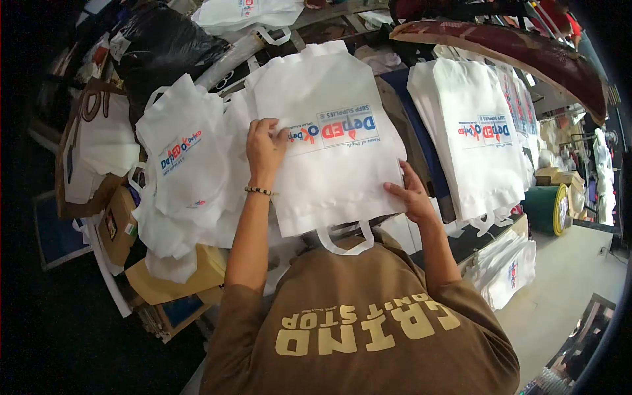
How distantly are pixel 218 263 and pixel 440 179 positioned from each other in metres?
0.67

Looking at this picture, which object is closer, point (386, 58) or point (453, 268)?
point (453, 268)

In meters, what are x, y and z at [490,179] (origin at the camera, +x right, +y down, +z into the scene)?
(0.414, -0.047, 0.391)

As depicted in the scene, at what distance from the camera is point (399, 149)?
0.45m

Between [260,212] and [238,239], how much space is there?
7.1 cm

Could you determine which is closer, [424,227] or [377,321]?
[377,321]

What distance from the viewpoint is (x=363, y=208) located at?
1.491ft

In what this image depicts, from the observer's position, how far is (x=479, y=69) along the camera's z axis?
1.217ft

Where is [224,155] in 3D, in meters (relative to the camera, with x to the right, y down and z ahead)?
(-0.294, -0.123, 0.517)

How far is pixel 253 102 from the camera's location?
45.0cm

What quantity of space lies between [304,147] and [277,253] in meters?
0.34

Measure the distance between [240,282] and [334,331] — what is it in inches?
8.49

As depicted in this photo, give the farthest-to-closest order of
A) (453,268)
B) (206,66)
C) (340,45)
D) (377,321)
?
(206,66)
(340,45)
(453,268)
(377,321)

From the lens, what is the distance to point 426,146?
449mm

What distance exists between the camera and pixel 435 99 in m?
0.40

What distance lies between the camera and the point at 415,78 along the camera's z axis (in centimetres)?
39.1

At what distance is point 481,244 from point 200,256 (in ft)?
4.65

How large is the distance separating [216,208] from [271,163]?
0.814 feet

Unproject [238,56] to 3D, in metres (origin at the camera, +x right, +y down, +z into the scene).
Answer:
(-0.297, -0.476, 0.510)

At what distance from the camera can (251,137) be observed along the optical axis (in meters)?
0.37

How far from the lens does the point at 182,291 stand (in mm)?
516

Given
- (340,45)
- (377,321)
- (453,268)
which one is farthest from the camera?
(340,45)
